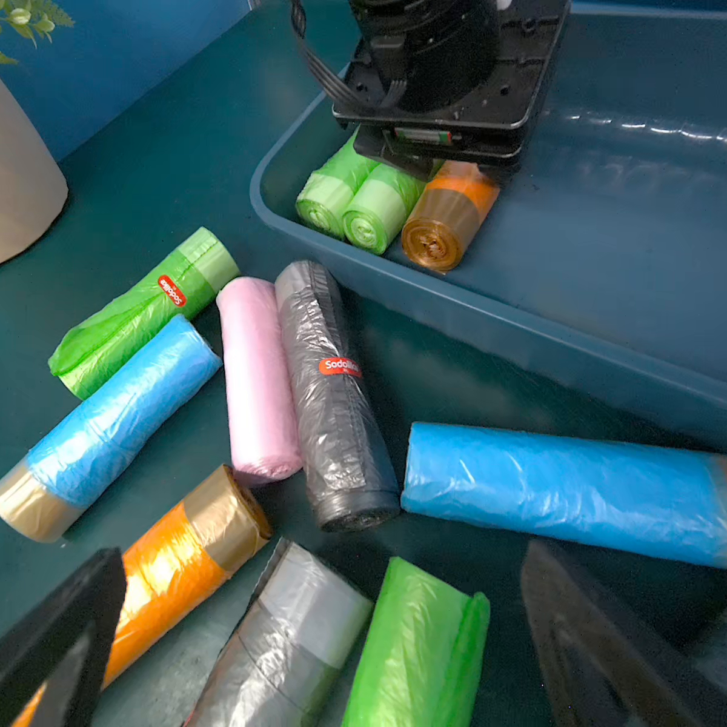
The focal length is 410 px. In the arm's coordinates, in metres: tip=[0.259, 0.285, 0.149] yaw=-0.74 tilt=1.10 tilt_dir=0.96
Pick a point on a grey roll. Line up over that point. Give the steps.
Grey roll: pixel (291, 641)
Going straight down, the gripper lands at: (374, 619)
Offset right in the picture ≈ -0.035 m
Offset up in the picture ≈ -0.008 m
Picture right, in the arm's axes = (cos(yaw), sin(yaw)) = (cos(-0.74), sin(-0.74)) = (0.738, -0.674)
Picture up, in the arm's axes = (-sin(yaw), cos(yaw)) = (0.674, 0.738)
Move = offset right × picture right + offset up × picture up = -0.035 × (0.738, -0.674) + (-0.008) × (0.674, 0.738) = (-0.031, 0.018) m
Target = tip + move = (0.259, 0.285) + (-0.031, 0.018) = (0.228, 0.303) m
Distance to move = √((-0.031)² + 0.018²) = 0.036 m
Already lined up (within 0.02 m)? 0.036 ≥ 0.02, so no
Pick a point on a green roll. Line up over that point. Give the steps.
Green roll: pixel (417, 641)
Going straight down, the gripper lands at: (374, 619)
Offset right in the picture ≈ 0.017 m
Offset up in the picture ≈ -0.007 m
Picture right, in the arm's axes = (cos(yaw), sin(yaw)) = (cos(-0.74), sin(-0.74)) = (0.738, -0.674)
Picture up, in the arm's axes = (-sin(yaw), cos(yaw)) = (0.674, 0.738)
Move = offset right × picture right + offset up × picture up = 0.017 × (0.738, -0.674) + (-0.007) × (0.674, 0.738) = (0.008, -0.017) m
Target = tip + move = (0.259, 0.285) + (0.008, -0.017) = (0.267, 0.268) m
Distance to move = √(0.008² + (-0.017)²) = 0.019 m
Already lined up (within 0.02 m)? 0.019 < 0.02, so yes
